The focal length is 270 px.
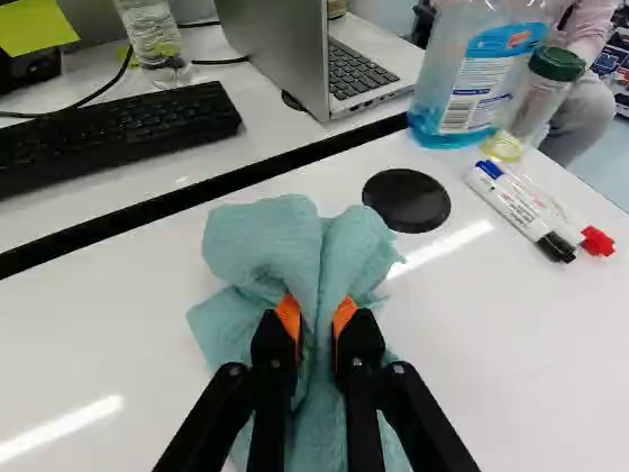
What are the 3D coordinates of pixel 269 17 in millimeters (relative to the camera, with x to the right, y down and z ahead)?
(-53, -253, 330)

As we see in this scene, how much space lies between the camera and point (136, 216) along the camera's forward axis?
280mm

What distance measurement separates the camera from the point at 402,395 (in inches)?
4.25

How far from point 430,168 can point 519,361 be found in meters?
0.209

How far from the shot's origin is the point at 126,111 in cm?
32.8

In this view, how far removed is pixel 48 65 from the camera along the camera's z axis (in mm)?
440

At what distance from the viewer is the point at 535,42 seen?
24.5 cm

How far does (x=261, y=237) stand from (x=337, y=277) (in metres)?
0.053

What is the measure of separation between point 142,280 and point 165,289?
2.5cm

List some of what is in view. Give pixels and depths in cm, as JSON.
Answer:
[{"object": "bunched towel", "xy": [269, 244], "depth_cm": 15.9}, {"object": "markers", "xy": [518, 209], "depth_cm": 25.2}, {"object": "bottle", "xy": [480, 73], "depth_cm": 26.0}, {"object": "table", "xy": [575, 352], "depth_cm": 19.0}, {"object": "disc", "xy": [407, 199], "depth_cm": 28.0}]

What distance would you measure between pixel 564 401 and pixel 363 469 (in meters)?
0.185

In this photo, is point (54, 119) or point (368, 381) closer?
point (368, 381)

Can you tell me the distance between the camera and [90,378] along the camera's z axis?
184mm

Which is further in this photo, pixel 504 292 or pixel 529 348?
pixel 504 292

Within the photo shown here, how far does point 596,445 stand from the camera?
0.506ft

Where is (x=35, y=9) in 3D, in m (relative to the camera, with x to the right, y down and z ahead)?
(-0.288, -0.234, 0.278)

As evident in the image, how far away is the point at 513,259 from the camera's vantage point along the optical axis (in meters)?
0.238

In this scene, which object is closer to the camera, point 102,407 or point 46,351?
point 102,407
